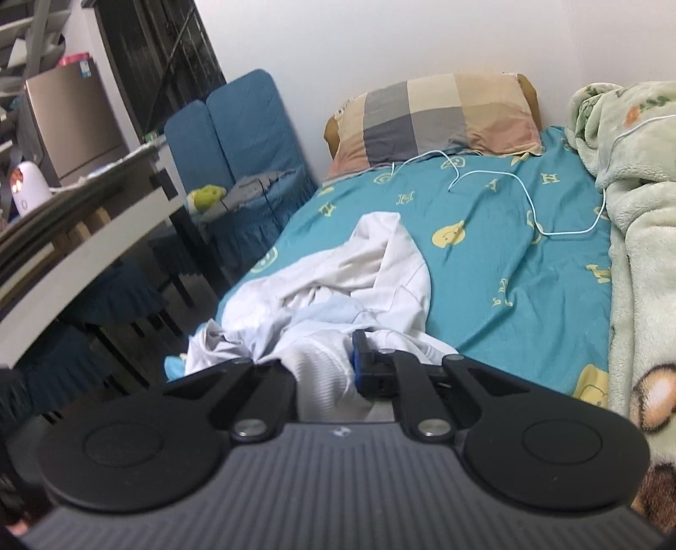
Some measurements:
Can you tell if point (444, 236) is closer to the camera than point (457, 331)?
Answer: no
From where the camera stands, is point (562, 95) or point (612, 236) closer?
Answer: Point (612, 236), by the look of it.
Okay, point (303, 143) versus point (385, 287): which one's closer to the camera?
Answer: It looks like point (385, 287) is nearer.
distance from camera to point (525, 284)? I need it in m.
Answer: Point (525, 284) sits about 0.370 m away.
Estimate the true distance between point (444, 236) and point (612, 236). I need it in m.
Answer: That's roughly 0.291 m.
